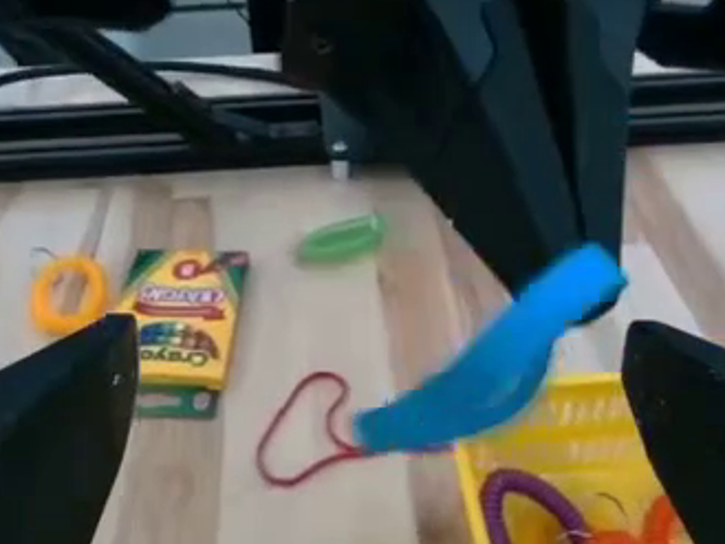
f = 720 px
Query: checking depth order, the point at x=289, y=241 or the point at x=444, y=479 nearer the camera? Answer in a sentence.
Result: Depth-wise, of the point at x=289, y=241 and the point at x=444, y=479, the nearer is the point at x=444, y=479.
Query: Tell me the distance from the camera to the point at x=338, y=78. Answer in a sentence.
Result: In this image, the depth of the point at x=338, y=78 is roughly 14.6cm.
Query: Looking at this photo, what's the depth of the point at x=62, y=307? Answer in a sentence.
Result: The distance from the camera to the point at x=62, y=307 comes out to 40.9cm.
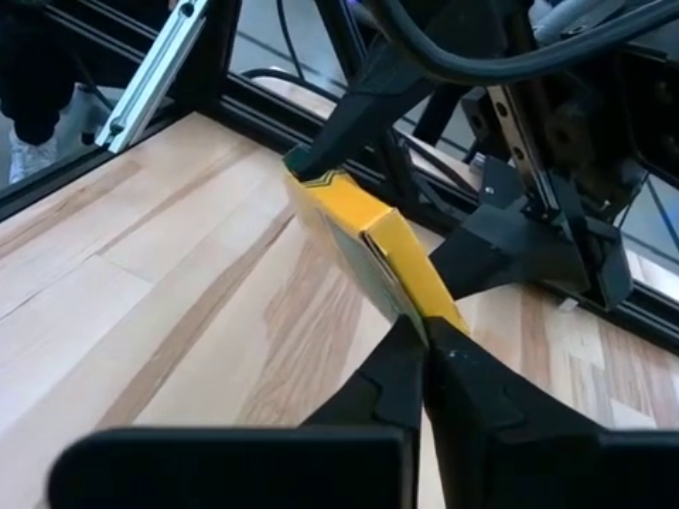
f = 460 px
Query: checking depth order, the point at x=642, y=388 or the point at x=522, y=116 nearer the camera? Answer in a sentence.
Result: Depth-wise, of the point at x=642, y=388 and the point at x=522, y=116, the nearer is the point at x=522, y=116.
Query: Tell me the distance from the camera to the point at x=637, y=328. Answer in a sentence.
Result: In this image, the depth of the point at x=637, y=328 is roughly 44.2cm.
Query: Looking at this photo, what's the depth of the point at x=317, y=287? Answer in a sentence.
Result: The distance from the camera to the point at x=317, y=287 comes out to 35.0cm.
